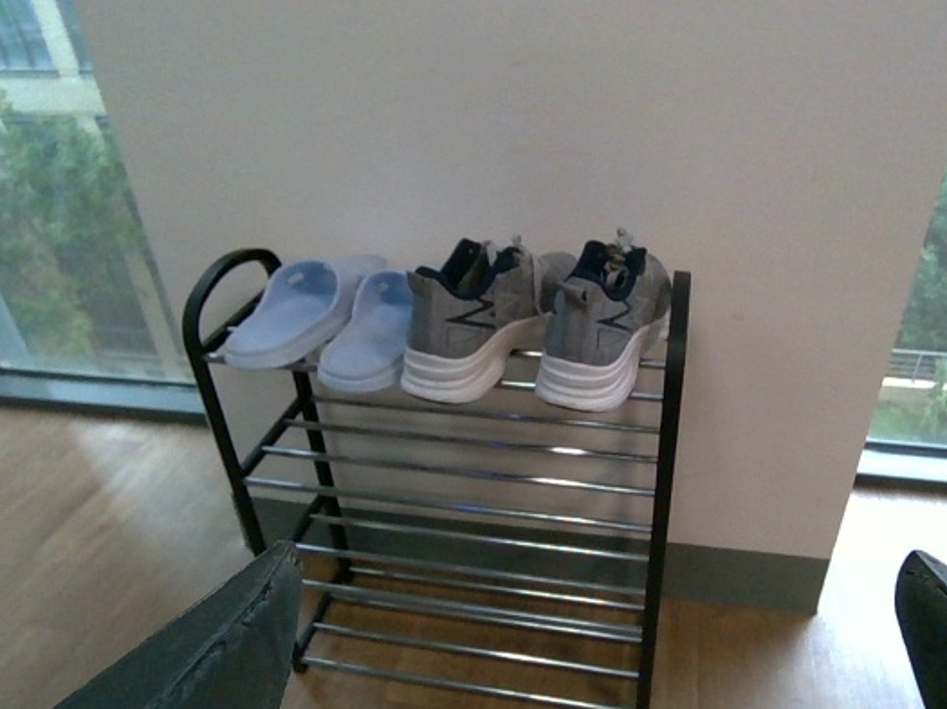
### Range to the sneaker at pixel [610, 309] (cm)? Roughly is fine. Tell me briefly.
Approximately 59 centimeters.

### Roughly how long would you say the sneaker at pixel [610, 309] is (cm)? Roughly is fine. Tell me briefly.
Approximately 15 centimeters.

